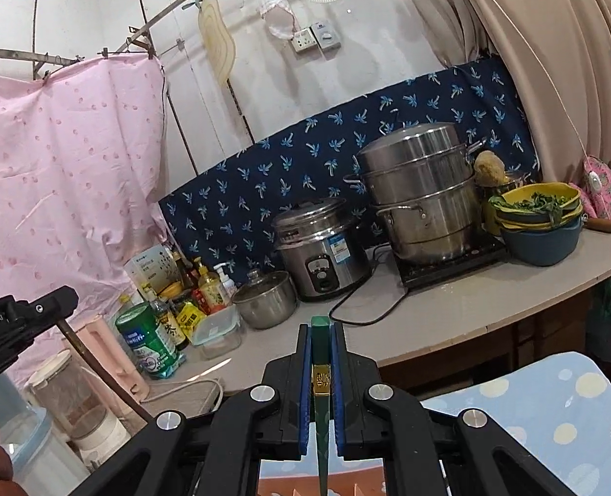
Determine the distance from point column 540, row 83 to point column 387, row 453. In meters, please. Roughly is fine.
1.11 m

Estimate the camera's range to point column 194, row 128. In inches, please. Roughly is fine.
46 in

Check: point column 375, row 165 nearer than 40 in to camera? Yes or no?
Yes

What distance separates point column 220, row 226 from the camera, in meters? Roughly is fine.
1.16 m

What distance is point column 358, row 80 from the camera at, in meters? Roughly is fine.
1.01 m

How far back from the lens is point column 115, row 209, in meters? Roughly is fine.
0.92 m

